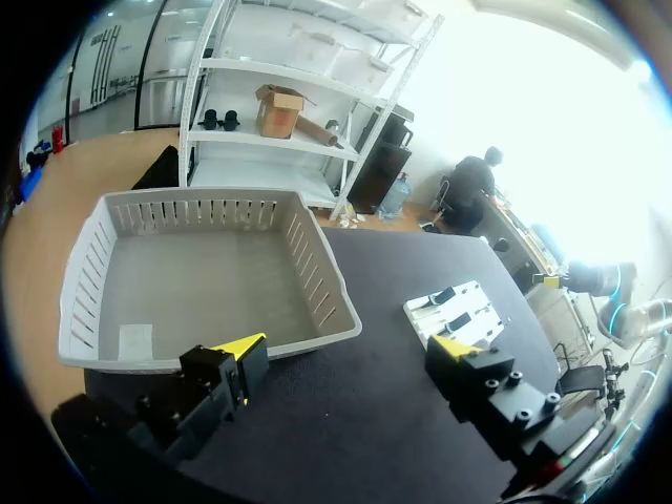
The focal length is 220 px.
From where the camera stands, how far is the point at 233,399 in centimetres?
6.3

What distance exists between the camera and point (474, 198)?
6.479 feet

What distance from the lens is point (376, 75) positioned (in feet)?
3.04

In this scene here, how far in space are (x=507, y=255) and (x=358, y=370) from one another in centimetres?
239.4

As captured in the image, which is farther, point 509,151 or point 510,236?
point 509,151

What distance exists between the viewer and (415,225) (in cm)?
230.9

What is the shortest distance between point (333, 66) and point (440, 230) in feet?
6.74

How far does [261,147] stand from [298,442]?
74.08 inches

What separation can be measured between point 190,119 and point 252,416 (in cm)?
158.3

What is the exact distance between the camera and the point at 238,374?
0.244 ft

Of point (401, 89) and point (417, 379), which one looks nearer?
point (417, 379)

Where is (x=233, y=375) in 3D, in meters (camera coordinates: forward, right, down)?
(0.068, -0.043, 0.045)

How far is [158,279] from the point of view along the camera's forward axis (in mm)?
216

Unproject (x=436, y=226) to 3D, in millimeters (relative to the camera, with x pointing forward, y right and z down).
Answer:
(2403, 1047, -355)

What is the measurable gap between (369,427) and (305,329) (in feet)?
0.50

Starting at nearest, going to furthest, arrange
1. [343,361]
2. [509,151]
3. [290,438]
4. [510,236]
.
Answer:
[290,438] < [343,361] < [510,236] < [509,151]

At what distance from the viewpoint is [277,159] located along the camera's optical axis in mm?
1701

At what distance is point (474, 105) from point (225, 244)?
272.0 centimetres

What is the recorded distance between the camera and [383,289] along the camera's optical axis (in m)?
0.37

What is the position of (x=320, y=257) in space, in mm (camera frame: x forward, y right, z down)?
(274, -31, 1)

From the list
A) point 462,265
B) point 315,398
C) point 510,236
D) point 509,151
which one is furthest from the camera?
point 509,151

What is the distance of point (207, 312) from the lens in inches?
8.95
